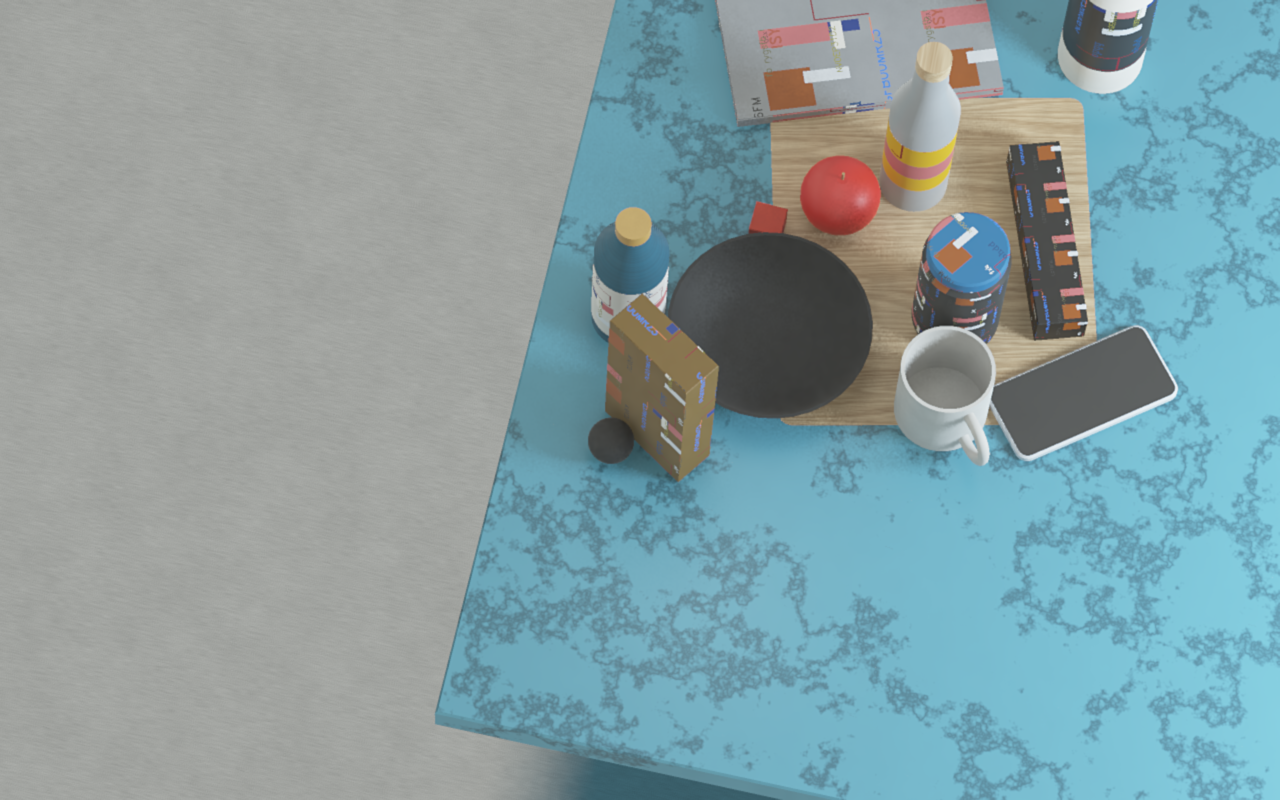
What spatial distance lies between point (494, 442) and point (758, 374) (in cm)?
78.5

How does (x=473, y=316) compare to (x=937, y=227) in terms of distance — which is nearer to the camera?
(x=937, y=227)

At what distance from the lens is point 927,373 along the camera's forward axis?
14.313ft

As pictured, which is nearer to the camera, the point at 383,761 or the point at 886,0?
the point at 886,0

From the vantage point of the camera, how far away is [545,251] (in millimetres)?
5189

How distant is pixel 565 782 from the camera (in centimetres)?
495.2

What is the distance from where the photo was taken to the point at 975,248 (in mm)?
4264

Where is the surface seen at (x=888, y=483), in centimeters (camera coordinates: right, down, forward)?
(21.3, 7.2, 432.4)

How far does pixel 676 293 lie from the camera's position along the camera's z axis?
4.345 m

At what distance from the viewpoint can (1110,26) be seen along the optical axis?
4372 millimetres

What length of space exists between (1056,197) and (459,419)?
91.4 centimetres

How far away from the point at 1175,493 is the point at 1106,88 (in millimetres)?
389

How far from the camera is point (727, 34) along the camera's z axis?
4484 mm

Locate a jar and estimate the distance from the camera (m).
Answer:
[962, 276], 4.253 m

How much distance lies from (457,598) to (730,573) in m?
0.789

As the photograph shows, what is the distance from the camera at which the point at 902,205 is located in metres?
4.424

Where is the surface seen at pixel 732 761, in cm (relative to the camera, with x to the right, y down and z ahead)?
(7.7, 30.2, 421.6)

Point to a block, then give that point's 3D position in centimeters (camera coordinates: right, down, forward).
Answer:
[768,218], at (11.2, -15.8, 439.2)
